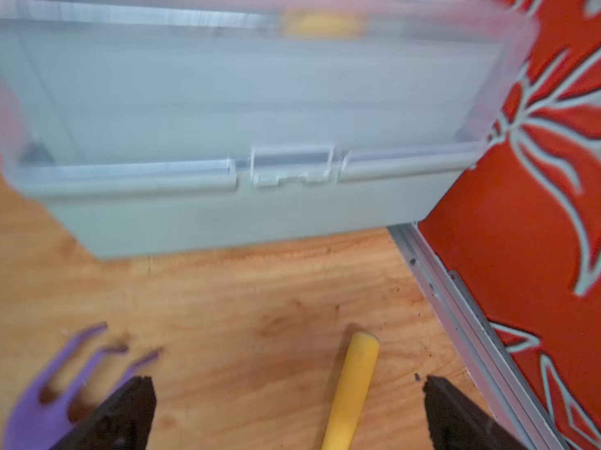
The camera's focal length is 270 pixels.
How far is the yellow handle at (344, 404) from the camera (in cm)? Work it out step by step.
Real span: about 2.4 cm
Edge pixels: (332, 401), (363, 409)
Span in the image = sqrt((363 - 332)^2 + (409 - 401)^2) = 32 px
Distance from the camera = focal length * real span / span in the image = 270 * 2.4 / 32 = 20.2 cm
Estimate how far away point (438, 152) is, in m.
0.27
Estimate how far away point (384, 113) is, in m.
0.27
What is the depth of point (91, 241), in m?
0.27
